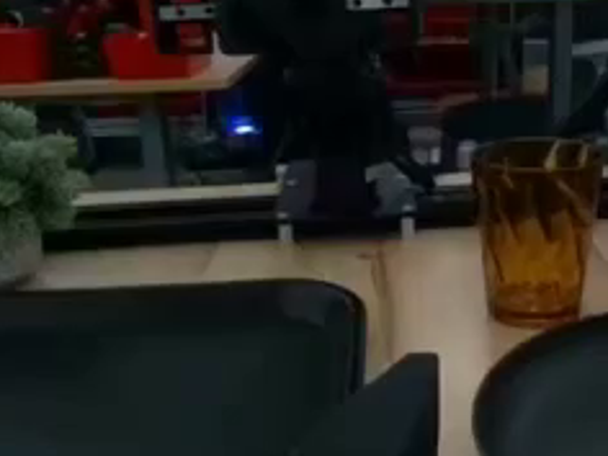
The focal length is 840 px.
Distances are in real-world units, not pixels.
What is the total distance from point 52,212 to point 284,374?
274 millimetres

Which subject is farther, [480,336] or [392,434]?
[480,336]

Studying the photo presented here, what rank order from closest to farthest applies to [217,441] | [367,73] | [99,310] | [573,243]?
[217,441] → [573,243] → [99,310] → [367,73]

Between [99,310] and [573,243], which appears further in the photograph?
[99,310]

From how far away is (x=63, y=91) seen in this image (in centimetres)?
220.6

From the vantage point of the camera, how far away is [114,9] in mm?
2364

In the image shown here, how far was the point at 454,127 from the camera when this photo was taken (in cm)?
274.9

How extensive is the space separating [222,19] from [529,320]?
0.282 meters

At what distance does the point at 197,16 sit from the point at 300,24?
0.090m

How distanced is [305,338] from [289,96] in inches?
9.78

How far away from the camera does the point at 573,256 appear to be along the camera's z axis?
0.540 metres

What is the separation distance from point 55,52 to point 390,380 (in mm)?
2353

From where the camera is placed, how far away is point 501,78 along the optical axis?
325.5 centimetres

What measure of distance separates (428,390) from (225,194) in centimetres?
77.5

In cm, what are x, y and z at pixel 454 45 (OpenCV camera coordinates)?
(64.0, -77.2, 350.1)

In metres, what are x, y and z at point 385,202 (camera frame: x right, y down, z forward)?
(0.075, -0.023, 0.758)

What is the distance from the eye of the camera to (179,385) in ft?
1.698

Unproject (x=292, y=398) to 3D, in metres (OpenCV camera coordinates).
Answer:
(-0.005, 0.098, 0.489)

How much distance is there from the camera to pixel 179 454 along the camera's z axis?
447 mm

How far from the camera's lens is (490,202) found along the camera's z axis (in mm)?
545

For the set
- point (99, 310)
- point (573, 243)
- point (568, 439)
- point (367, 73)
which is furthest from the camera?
point (367, 73)

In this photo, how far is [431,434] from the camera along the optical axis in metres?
0.091

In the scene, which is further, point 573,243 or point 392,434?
point 573,243
